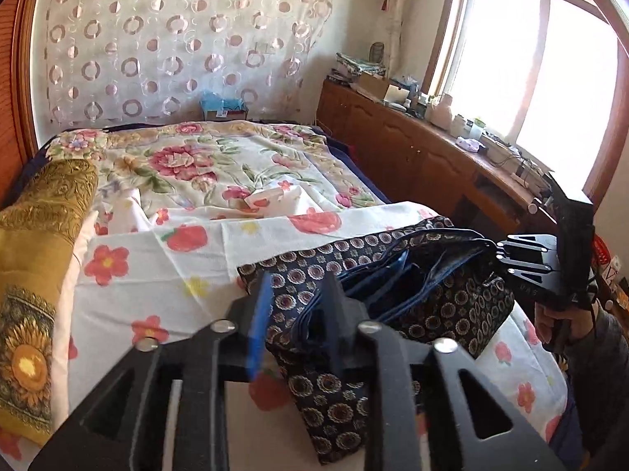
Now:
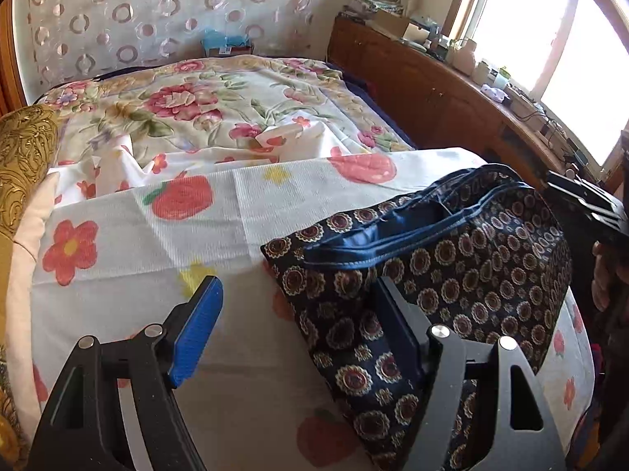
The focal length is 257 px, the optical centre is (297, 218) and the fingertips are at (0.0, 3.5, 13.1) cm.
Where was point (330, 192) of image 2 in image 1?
[286, 239]
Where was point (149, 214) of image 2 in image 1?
[165, 247]
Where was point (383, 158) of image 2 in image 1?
[332, 215]
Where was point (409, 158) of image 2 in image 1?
[355, 213]
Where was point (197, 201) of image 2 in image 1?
[197, 242]
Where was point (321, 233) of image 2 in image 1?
[275, 262]
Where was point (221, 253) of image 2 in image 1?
[210, 273]
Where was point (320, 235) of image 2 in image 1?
[274, 263]
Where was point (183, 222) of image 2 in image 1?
[187, 253]
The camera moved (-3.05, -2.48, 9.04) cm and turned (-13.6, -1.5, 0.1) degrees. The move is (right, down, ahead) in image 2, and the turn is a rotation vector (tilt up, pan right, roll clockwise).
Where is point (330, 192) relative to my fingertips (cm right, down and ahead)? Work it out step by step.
Match in image 1: (286, 239)
Lens distortion: small
Without the rotation = (286, 239) rotated by (13.6, 1.5, -0.1) degrees = (293, 178)
Shift in x = 293 − 330 = -37 px
Pixels from centre = 293 − 297 = -4 px
Depth = (focal length × move right − pixels from centre × move ahead) / shift = (257 × (-3.05) − (-4) × 9.04) / (-37) = (-783.85 − (-36.16)) / (-37) = -747.69 / (-37) = 20.2 cm
Right of the camera = (x − centre x) × depth / focal length = (330 − 297) × 20.2 / 257 = 2.6 cm
Down from the camera = (y − centre y) × depth / focal length = (192 − 218) × 20.2 / 257 = -2.0 cm
From the fingertips = (right, down, depth) − fingertips = (2.6, -2.0, 20.2) − (0.0, 3.5, 13.1) = (2.6, -5.5, 7.1) cm
Is that point where the fingertips would close? no
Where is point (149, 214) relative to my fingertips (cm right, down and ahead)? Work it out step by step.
Match in image 1: (165, 247)
Lens distortion: too large to triangulate
Depth ≈ 15.5 cm
Right of the camera ≈ -10.1 cm
Down from the camera ≈ -0.2 cm
From the fingertips = (right, down, depth) − fingertips = (-10.1, -0.2, 15.5) − (0.0, 3.5, 13.1) = (-10.1, -3.7, 2.4) cm
Is that point where the fingertips would close? no
